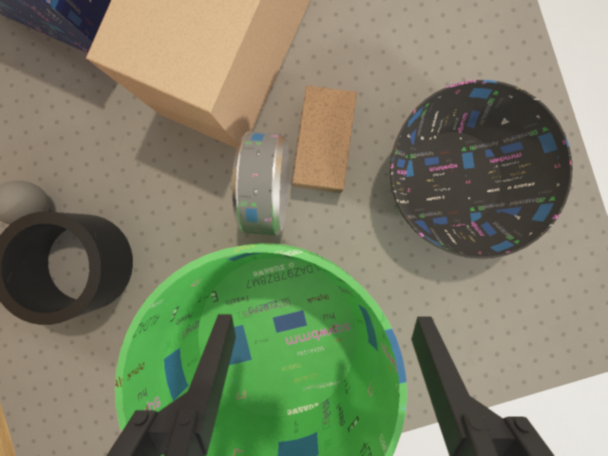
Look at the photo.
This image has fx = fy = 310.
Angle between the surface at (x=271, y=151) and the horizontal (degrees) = 27
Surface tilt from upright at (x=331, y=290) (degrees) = 90
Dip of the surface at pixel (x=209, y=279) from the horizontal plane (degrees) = 78
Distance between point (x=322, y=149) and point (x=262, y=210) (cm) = 9.0
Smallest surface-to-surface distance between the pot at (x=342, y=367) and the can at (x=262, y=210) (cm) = 0.8
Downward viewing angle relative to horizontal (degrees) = 89
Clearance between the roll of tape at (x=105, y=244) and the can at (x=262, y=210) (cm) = 12.1
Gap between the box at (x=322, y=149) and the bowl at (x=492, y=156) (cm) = 3.8
